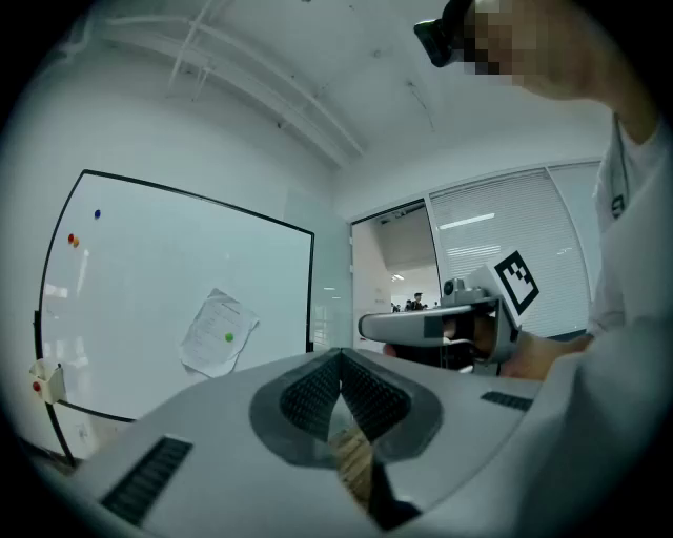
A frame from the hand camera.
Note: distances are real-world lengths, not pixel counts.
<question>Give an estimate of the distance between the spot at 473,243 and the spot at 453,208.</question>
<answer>34.7 centimeters.</answer>
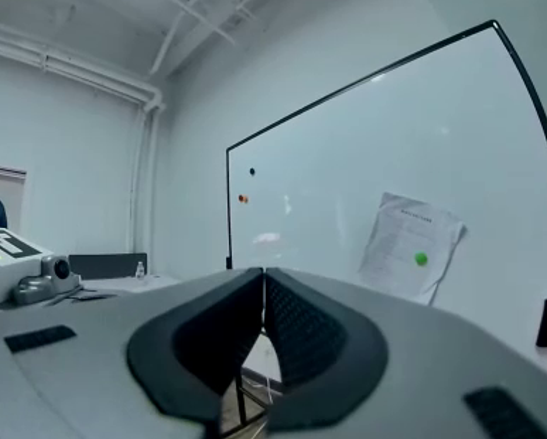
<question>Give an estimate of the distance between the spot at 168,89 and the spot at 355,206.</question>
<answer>283.9 centimeters.</answer>
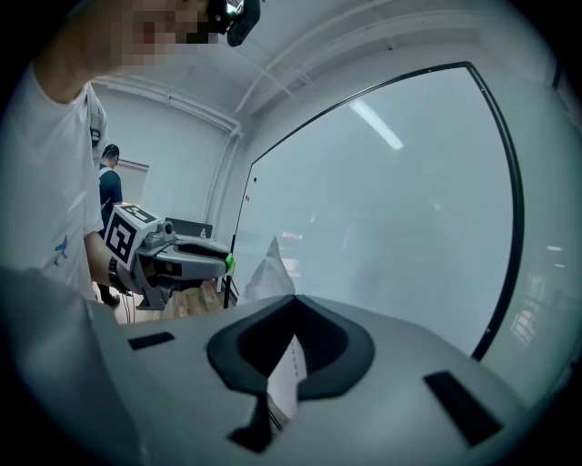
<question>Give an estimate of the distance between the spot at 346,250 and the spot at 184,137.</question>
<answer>285.5 centimeters.</answer>
